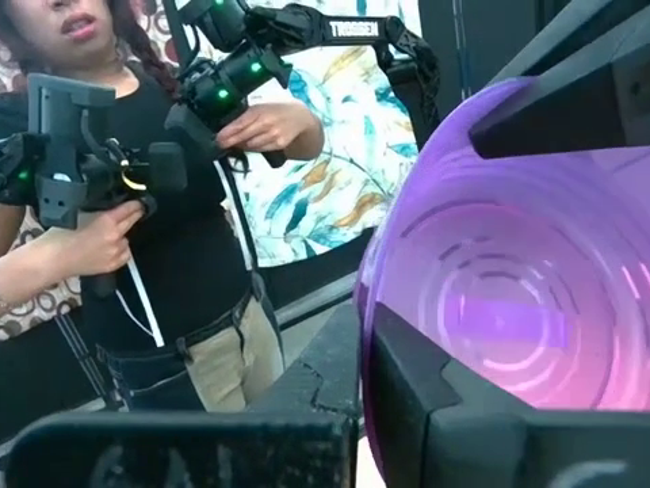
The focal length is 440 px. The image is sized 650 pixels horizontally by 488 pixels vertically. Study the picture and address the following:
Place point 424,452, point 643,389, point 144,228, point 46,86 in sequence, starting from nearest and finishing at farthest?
point 424,452, point 643,389, point 46,86, point 144,228

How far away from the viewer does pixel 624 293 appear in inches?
5.92

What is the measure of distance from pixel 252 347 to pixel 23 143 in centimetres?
50.3

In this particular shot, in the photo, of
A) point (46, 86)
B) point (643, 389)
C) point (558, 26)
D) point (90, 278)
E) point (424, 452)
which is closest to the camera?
point (424, 452)

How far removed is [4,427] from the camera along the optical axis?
198.3 cm

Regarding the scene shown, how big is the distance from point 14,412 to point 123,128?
1991mm

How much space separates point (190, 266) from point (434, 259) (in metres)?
0.609

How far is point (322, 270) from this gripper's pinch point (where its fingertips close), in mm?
2046

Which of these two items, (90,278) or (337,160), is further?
(337,160)

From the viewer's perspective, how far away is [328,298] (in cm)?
205.1

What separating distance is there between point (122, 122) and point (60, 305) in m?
1.477

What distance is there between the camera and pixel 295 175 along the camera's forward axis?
2.033m

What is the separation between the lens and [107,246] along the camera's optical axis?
51.3 cm

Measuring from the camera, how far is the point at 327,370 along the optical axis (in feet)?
0.230

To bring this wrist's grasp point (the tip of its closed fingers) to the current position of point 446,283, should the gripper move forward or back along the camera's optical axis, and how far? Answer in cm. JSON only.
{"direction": "forward", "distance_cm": 3.5}

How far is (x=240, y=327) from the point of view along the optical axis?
2.504 ft

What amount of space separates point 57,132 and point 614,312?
46.3 centimetres

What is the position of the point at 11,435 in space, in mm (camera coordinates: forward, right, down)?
(2006, -1490, 911)

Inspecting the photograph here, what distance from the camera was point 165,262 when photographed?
2.199 ft

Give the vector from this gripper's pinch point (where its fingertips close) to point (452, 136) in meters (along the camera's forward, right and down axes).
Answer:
(0.014, 0.028, -0.049)

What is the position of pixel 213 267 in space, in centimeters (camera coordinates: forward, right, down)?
(72.1, -18.6, 4.0)

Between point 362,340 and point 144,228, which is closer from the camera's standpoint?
point 362,340

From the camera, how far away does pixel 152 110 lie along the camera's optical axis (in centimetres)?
68.4

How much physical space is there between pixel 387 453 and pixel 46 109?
0.460 meters

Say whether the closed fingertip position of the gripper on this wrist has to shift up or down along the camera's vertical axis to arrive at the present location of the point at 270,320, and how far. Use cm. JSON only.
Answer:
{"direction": "down", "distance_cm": 12.9}

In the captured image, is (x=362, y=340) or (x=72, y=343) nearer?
(x=362, y=340)

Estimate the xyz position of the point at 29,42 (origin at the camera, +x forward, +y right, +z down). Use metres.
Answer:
(0.616, -0.428, -0.291)
